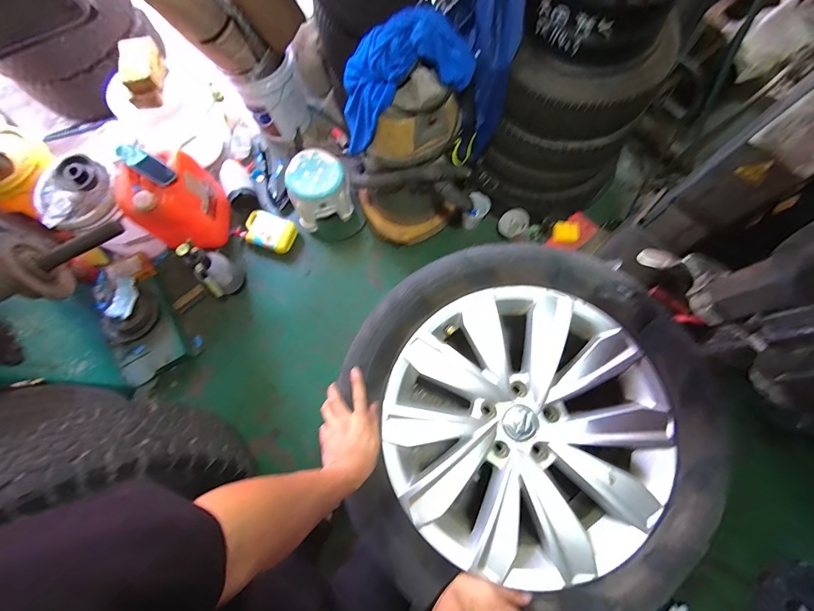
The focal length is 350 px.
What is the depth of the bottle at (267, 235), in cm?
162.8
